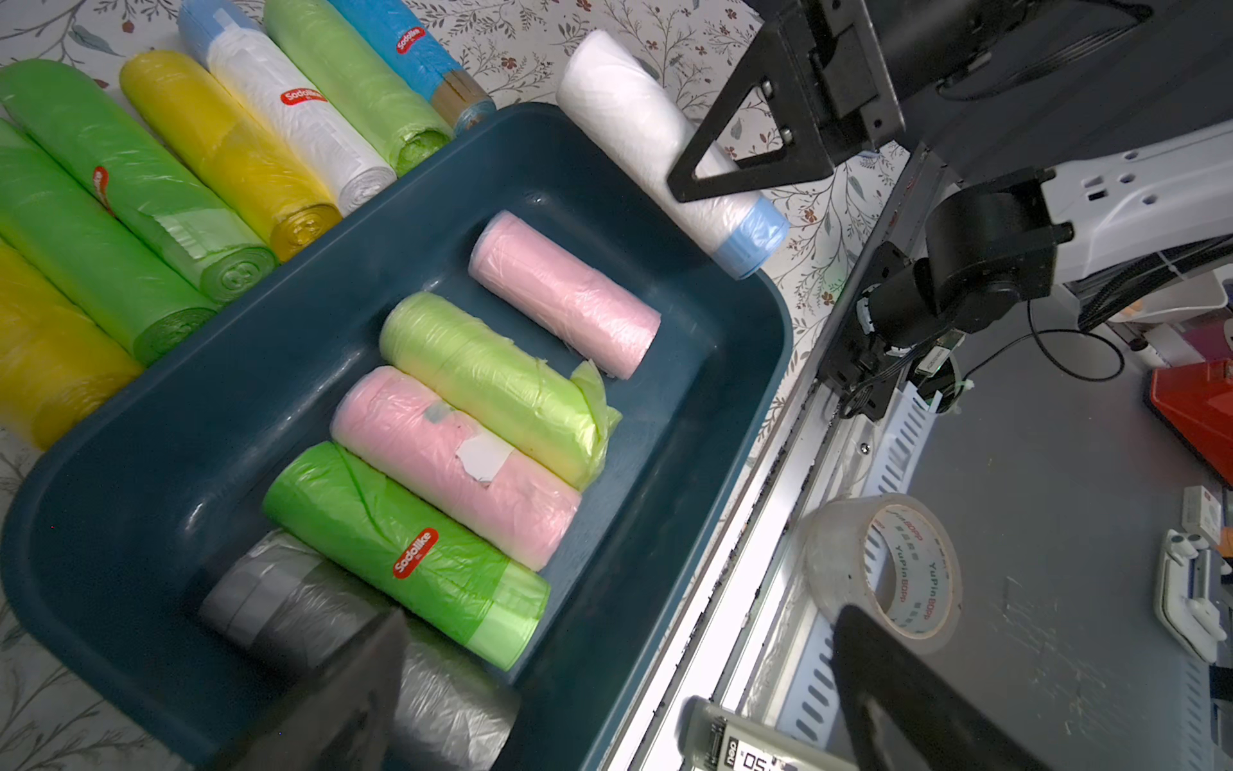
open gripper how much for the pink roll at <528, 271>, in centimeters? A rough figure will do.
That'd be about 5 centimeters.

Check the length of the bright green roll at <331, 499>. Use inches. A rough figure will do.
It's about 6 inches long.

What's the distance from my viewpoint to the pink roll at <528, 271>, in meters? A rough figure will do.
It's roughly 0.28 meters from the lens.

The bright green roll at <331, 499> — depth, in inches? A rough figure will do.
Estimated at 8 inches.

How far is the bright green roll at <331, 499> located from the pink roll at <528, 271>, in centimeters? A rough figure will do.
Just about 16 centimeters.

